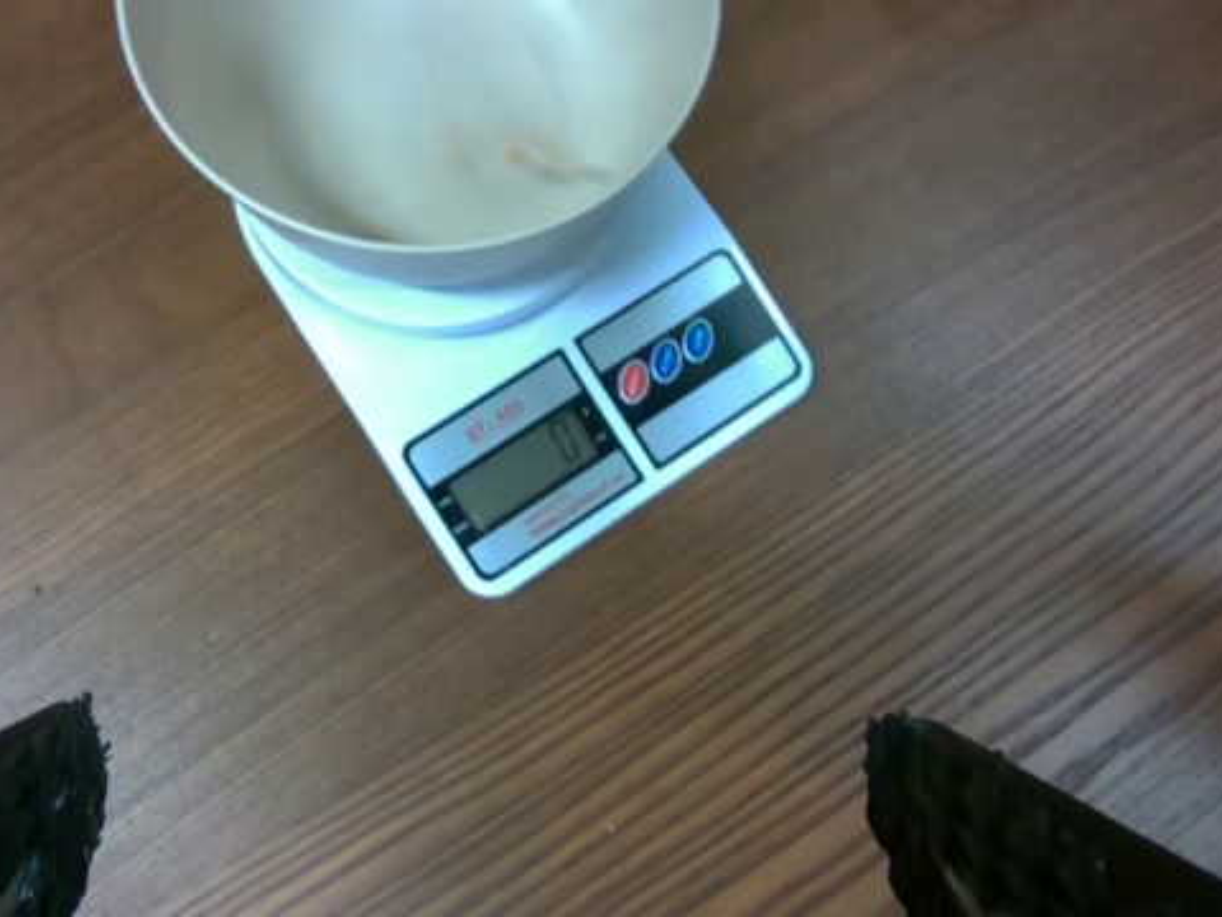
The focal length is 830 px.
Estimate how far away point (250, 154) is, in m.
0.269
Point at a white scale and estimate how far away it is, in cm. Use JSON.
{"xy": [540, 408], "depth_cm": 29.1}
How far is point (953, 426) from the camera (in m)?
0.321
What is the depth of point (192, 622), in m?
0.294
